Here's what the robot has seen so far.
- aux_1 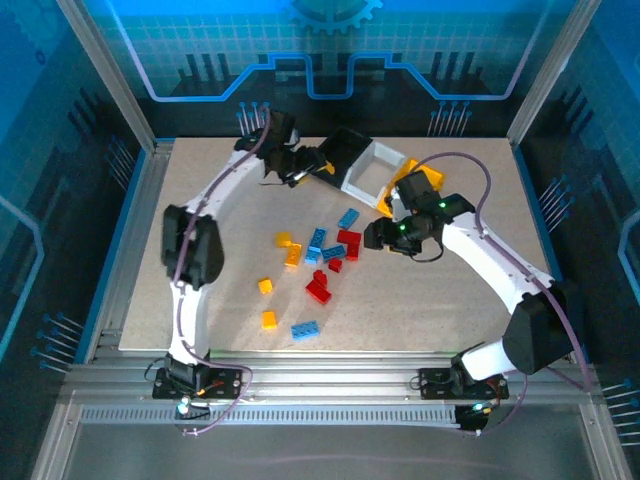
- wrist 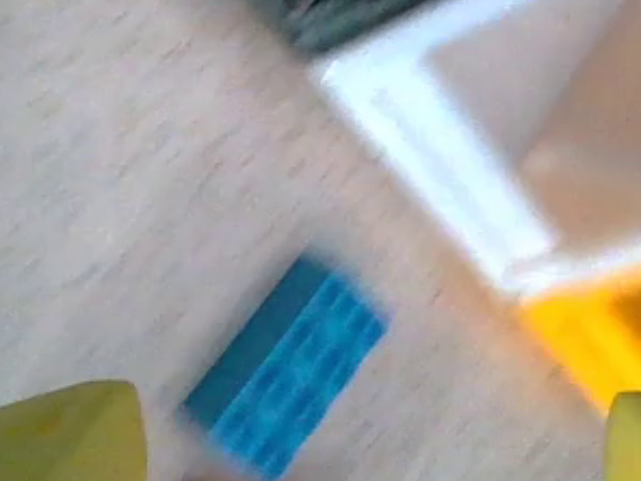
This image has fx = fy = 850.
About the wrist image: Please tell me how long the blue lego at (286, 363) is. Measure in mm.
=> Somewhere around 63 mm.
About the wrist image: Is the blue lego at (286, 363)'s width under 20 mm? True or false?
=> false
